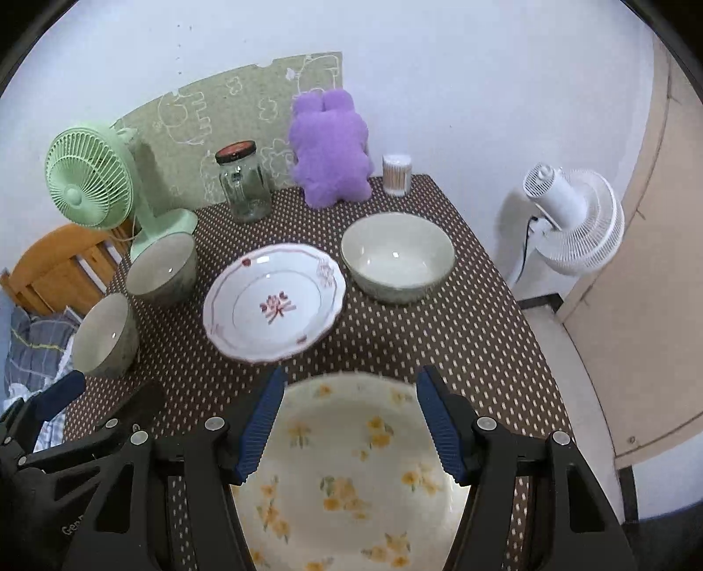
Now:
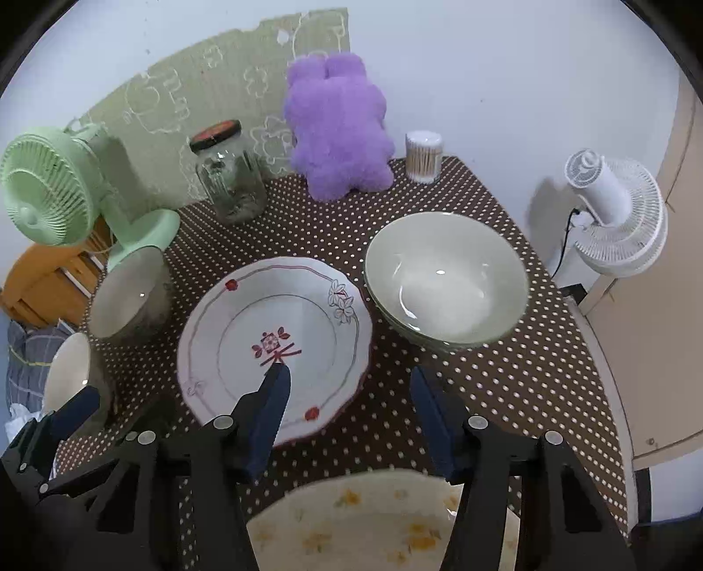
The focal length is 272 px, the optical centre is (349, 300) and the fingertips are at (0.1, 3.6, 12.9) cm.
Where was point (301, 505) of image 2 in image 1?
[290, 396]
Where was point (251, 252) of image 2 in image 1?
[259, 243]
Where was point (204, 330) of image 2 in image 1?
[223, 293]
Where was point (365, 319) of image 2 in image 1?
[341, 281]
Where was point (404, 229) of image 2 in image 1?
[370, 224]
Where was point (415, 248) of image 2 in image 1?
[378, 238]
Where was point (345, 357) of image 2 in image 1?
[326, 306]
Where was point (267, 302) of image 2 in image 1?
[272, 275]
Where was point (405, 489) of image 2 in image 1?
[365, 386]
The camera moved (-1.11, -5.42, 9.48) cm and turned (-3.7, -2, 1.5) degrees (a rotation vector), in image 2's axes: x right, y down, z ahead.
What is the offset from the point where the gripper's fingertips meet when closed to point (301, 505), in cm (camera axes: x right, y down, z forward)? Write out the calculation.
In image 1: (290, 396)
Lens distortion: too large to triangulate
Estimated depth ~ 12.6 cm
Right of the camera ~ -2.9 cm
Down from the camera ~ 12.2 cm
Offset = (right, down, depth) - fingertips = (-2.9, 12.2, 12.6) - (0.1, 3.6, 12.9) = (-3.0, 8.6, -0.3) cm
Between the fingers? no
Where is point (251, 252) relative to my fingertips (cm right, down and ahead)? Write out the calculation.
In image 1: (259, 243)
Lens distortion: small
With the camera's turn undone = (259, 243) rotated by (3.7, 2, -1.5) degrees = (266, 227)
Disparity in y = 227 - 252 = -25 px
Pixels from centre = 227 - 300 = -73 px
Depth = (focal length * move down - pixels from centre * move ahead) / disparity = (272 * (-5.42) - (-73) * 9.48) / (-25) = (-1474.24 - (-692.04)) / (-25) = -782.2 / (-25) = 31.3 cm
Right of the camera ~ -11.9 cm
Down from the camera ~ -5.8 cm
Offset = (right, down, depth) - fingertips = (-11.9, -5.8, 31.3) - (0.1, 3.6, 12.9) = (-12.0, -9.4, 18.4) cm
Between the fingers? no
